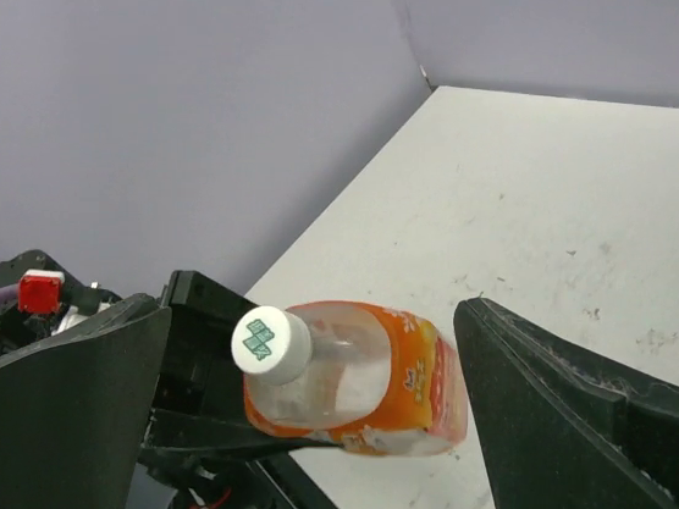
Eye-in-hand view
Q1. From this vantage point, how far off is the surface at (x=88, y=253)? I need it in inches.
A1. 30.9 inches

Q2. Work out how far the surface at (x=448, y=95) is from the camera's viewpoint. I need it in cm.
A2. 103.5 centimeters

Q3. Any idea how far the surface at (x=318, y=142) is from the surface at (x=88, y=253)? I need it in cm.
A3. 44.3 centimeters

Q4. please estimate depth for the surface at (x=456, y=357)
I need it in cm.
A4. 29.5 centimeters

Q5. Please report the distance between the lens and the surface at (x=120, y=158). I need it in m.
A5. 0.769 meters

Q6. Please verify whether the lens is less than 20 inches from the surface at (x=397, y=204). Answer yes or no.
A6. no

